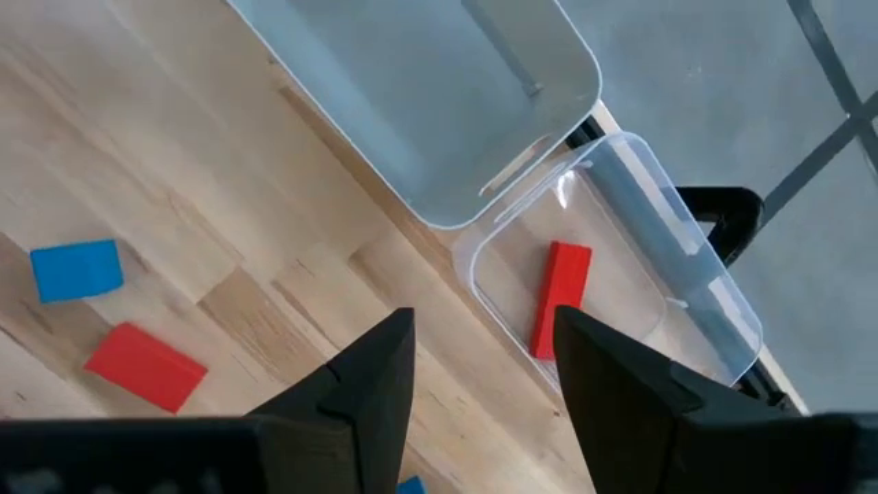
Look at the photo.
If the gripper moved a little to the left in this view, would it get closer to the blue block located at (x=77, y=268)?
yes
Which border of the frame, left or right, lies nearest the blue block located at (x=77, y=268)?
left
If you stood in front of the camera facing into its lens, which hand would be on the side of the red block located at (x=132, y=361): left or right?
right
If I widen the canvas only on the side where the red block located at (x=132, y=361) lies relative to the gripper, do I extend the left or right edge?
left
